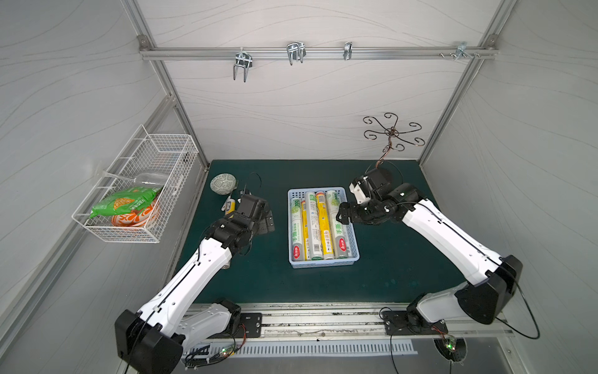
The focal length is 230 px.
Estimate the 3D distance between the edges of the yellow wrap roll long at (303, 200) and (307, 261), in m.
0.264
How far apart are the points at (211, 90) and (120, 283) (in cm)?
75.1
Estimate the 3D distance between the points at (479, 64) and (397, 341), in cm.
102.7
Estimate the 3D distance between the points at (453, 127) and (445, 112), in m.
0.077
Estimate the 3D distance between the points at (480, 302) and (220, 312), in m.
0.600
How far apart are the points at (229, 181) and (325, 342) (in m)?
0.783
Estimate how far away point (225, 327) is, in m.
0.627
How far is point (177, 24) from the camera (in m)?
0.777
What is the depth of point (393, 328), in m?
0.742
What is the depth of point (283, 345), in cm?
71.6
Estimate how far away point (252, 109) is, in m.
1.026
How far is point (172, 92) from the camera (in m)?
0.922
